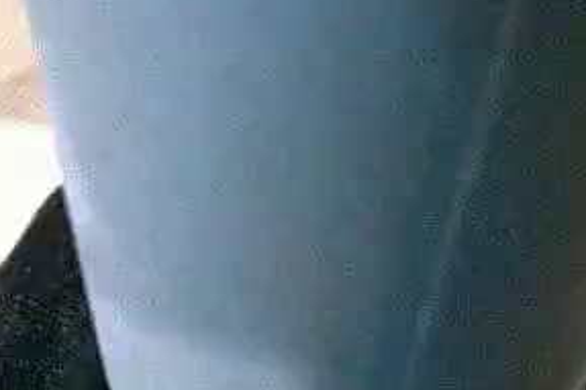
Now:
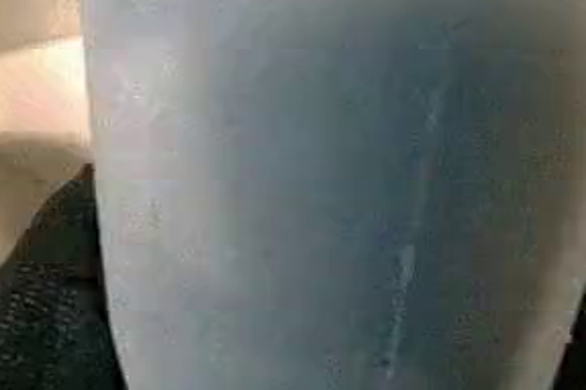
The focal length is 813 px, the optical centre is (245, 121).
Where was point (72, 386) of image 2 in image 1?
on the gripper
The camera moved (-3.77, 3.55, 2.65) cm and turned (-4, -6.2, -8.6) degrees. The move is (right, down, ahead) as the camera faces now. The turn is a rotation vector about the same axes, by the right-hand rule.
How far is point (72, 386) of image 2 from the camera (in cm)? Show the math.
Match in image 1: it moves with the camera, so can't triangulate
Estimated depth: about 6.8 cm
